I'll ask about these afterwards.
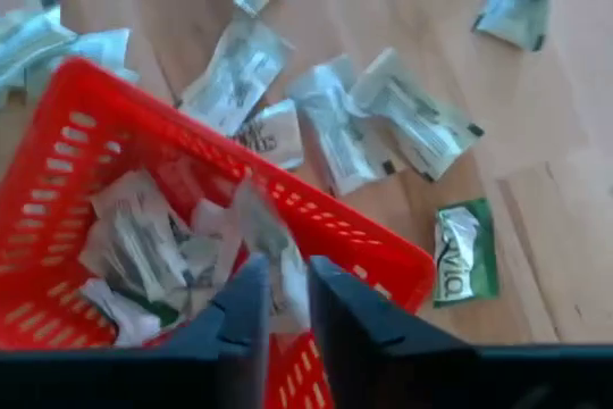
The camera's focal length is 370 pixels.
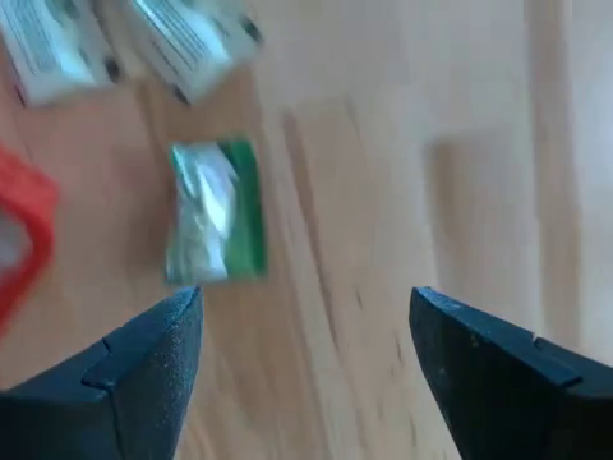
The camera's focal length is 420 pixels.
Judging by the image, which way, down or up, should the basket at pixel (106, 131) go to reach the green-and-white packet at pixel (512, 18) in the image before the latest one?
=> up
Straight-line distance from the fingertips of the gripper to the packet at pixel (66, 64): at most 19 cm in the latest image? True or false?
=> true
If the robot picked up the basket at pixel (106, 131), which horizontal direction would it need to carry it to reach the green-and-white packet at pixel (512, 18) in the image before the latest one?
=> right
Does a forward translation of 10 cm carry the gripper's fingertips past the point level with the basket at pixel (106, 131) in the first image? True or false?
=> true
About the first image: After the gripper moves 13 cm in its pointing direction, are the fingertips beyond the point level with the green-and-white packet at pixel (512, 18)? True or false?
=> true
